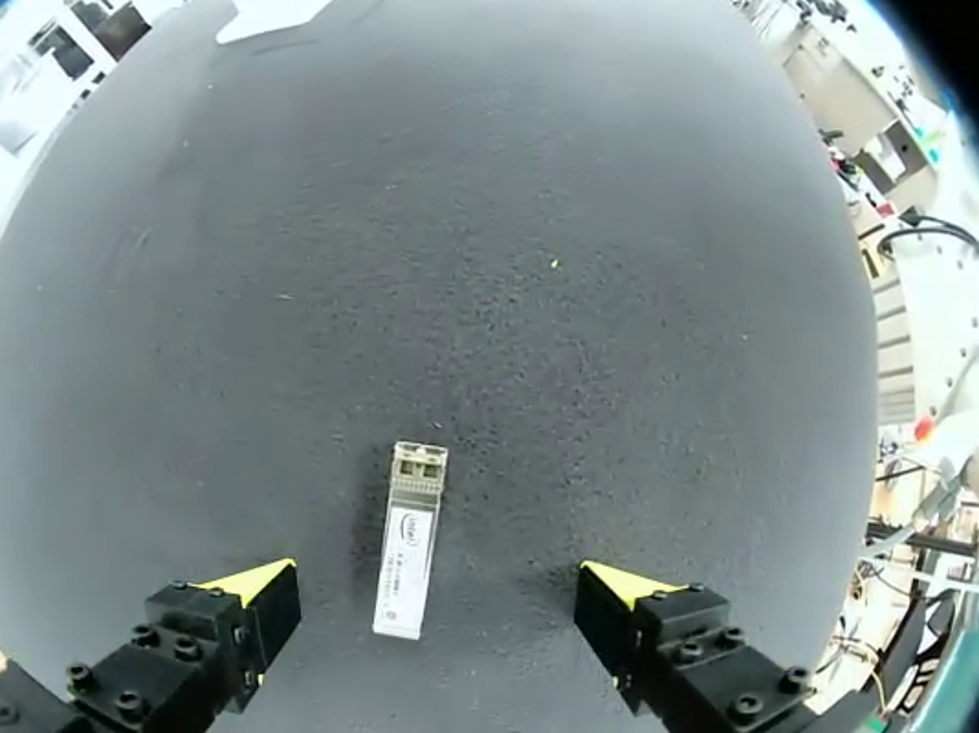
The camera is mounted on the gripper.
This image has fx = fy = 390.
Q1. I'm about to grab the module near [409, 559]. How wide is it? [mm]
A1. 14 millimeters

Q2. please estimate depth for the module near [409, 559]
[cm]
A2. 10.2 centimeters

